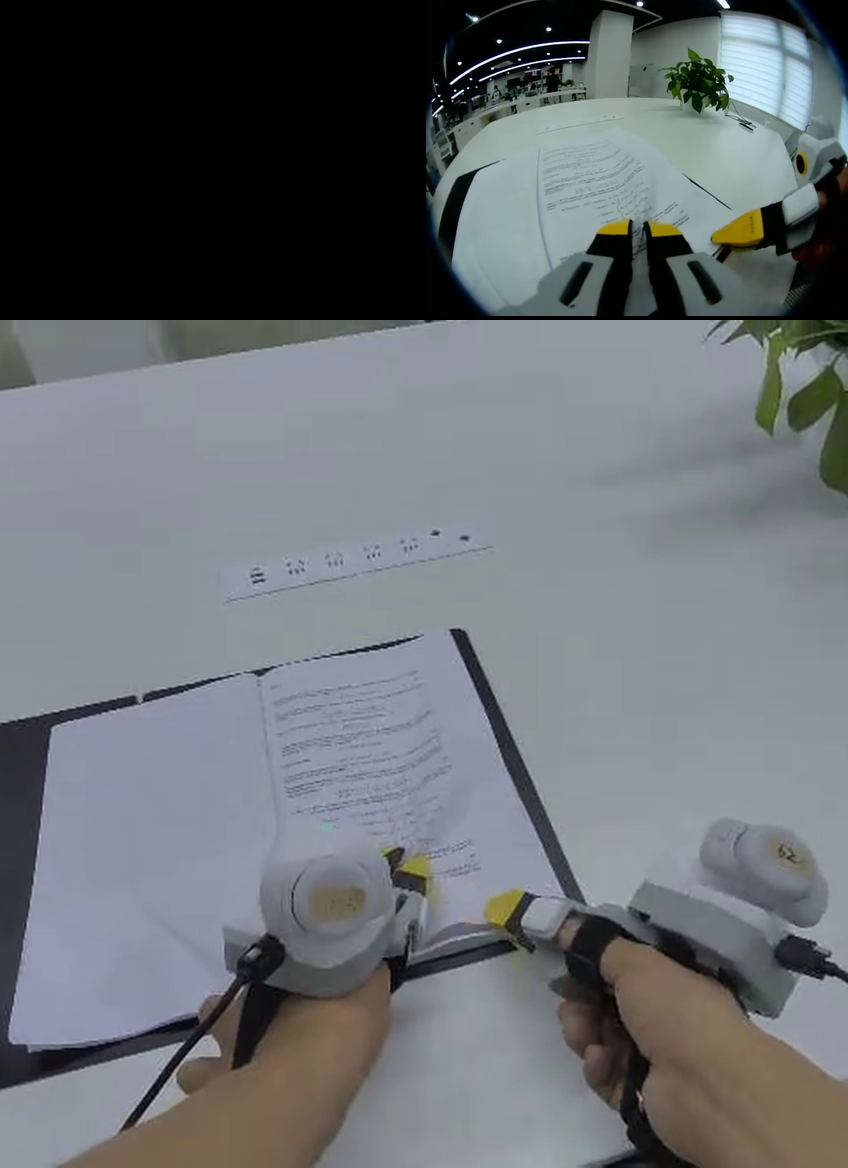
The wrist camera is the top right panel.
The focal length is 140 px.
Pick the nearer of the printed page at (597, 178) and the spot at pixel (669, 136).
Answer:
the printed page at (597, 178)
Estimate depth: the spot at pixel (739, 104). I need it in centimetres.
Answer:
about 163.7 cm
What's the range from the camera to the spot at pixel (730, 155)? I need it in centimetres.
Answer:
about 28.3 cm
Give me the range from the camera to the spot at pixel (630, 202). I need it in centimetres.
Answer:
about 14.0 cm
What's the as-the-crow-flies distance from the spot at pixel (587, 66) to the printed page at (597, 178)? I need it in centimetres.
Answer:
about 315.5 cm
